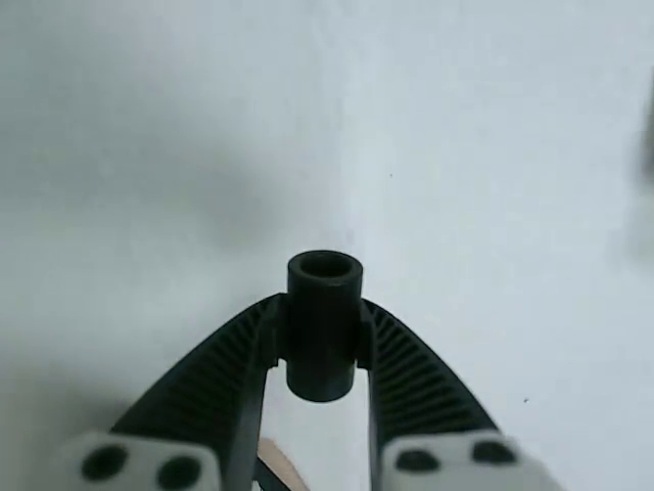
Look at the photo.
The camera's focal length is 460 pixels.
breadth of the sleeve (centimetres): 2.0
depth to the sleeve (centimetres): 11.9
